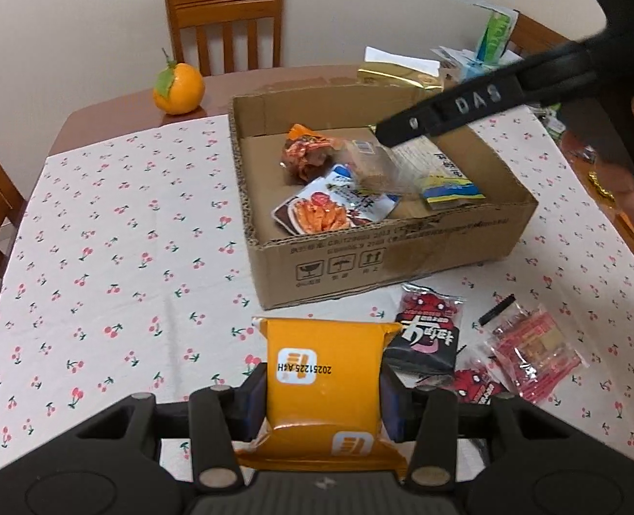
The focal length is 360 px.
camera range to the open brown cardboard box near [377, 261] - 27.3 cm
the flat orange foil snack packet near [324, 382] distance from lens - 13.5 cm
far object the spot at pixel [464, 116] vs the cherry-print desk near [101, 232] - The cherry-print desk near [101, 232]
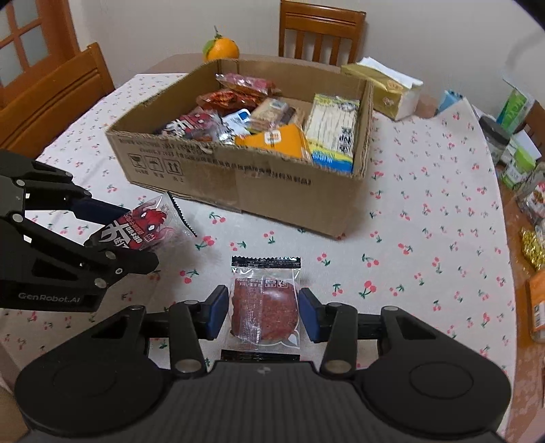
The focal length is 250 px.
camera range to the gold tissue pack near [385, 90] - 33.7 cm
the cloth near [425, 238] distance from lens - 23.3 cm
far object the spot at pixel [304, 241] vs the reddish meat slice near [264, 303] - The spot at pixel [304, 241]
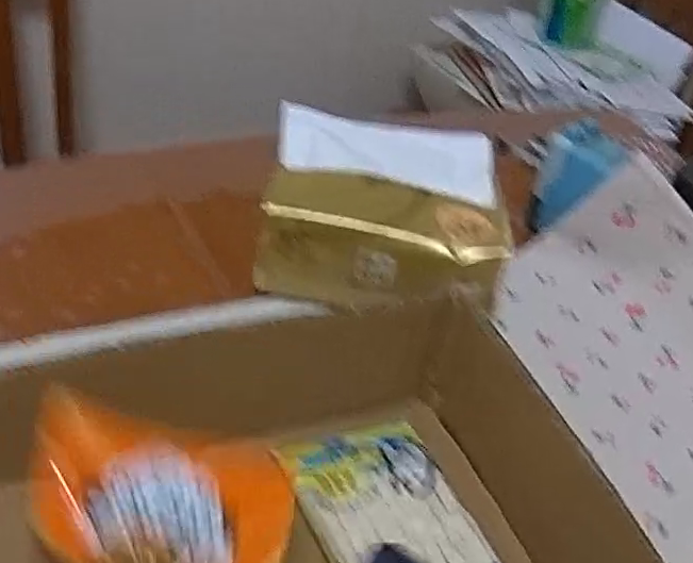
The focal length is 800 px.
camera range to the open cardboard box near [555, 434] - 29.5 cm
the spot at pixel [625, 419] distance from lens - 40.9 cm
far object the spot at pixel [570, 342] vs the orange snack packet near [163, 556] - The spot at pixel [570, 342]
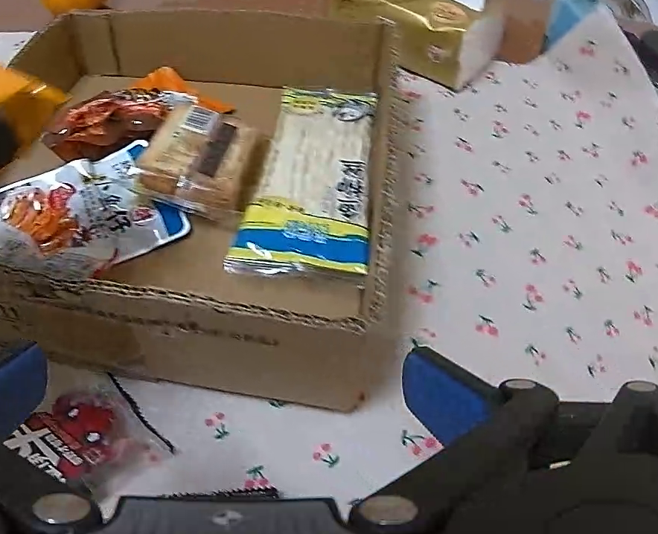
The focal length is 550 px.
camera range to the small red snack packet near [90, 436] - 22.4 cm
the red-orange pouch near [112, 112] distance from lens - 33.2 cm
far object the spot at pixel [645, 424] vs the spot at pixel [545, 63] - The spot at pixel [545, 63]
